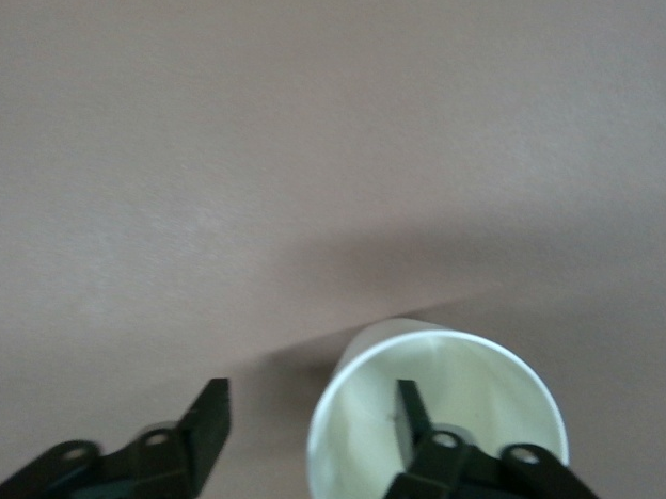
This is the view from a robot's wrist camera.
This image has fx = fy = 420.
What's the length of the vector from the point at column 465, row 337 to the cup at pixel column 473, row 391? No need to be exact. 51 mm
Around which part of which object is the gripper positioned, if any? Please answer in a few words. The rim of a white cup, with one finger inside it
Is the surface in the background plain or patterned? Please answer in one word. Plain
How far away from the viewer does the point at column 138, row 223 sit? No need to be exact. 200 mm
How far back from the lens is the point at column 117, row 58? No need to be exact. 200 mm
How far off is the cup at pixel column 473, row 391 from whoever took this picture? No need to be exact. 184 mm
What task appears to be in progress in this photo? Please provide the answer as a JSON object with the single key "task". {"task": "grasping a white cup by its rim"}
